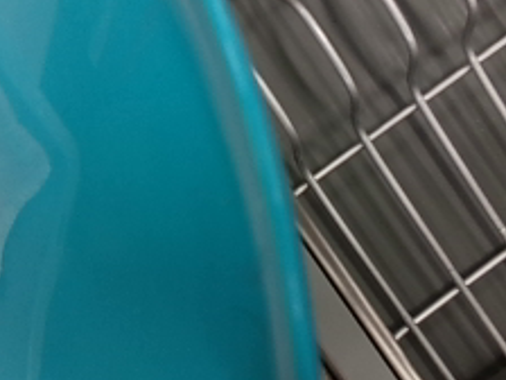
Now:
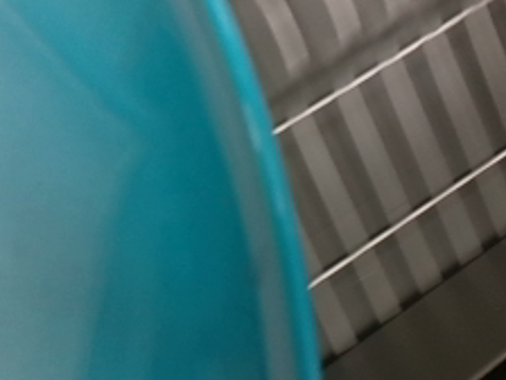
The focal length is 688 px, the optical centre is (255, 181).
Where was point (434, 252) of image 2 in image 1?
out of view
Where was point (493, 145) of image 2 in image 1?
out of view
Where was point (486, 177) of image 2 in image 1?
out of view
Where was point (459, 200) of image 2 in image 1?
out of view
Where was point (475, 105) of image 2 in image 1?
out of view
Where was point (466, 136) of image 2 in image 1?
out of view
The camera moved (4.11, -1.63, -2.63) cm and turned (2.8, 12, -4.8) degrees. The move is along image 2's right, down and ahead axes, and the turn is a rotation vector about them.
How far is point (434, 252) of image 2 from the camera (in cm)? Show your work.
Match in image 1: out of view, so can't triangulate
Depth by eye ≈ 41.4 cm
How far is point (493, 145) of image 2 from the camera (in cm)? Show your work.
Match in image 1: out of view, so can't triangulate
Depth by eye ≈ 42.6 cm
